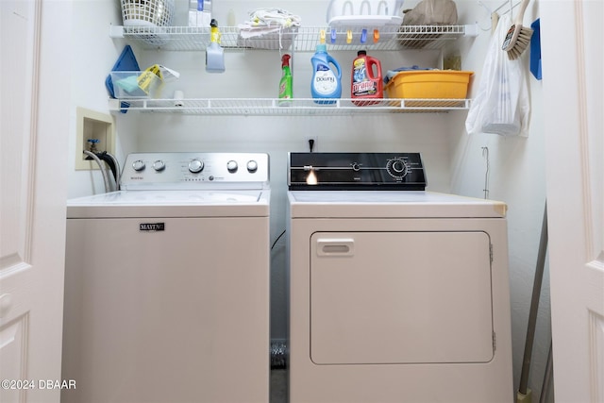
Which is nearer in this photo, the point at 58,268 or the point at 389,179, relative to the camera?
the point at 58,268

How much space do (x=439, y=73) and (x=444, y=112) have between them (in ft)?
1.32

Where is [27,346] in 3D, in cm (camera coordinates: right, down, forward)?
(-65, 34, 71)

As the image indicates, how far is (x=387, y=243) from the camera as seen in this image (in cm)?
97

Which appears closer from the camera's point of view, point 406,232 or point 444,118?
point 406,232

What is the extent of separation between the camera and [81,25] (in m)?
1.37

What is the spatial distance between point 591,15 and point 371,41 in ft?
4.04

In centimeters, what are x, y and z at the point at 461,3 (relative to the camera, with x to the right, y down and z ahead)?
(95, -118, 179)

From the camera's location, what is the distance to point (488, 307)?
0.98m

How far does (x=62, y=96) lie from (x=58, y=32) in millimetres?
160

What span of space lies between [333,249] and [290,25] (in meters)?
1.24

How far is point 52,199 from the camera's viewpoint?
768 mm

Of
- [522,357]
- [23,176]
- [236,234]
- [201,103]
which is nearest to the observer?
[23,176]

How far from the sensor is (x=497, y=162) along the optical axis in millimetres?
1452

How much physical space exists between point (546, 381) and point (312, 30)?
6.33ft

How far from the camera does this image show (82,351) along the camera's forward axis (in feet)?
2.97

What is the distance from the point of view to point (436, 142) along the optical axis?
195 cm

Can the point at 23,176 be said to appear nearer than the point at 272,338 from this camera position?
Yes

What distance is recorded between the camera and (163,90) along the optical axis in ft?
6.13

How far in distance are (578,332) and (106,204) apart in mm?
1340

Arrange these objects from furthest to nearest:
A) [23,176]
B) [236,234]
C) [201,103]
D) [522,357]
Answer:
[201,103] → [522,357] → [236,234] → [23,176]

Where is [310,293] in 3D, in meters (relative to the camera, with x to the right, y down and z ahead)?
(0.03, 0.29, 0.96)

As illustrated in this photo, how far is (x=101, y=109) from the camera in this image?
5.01 ft
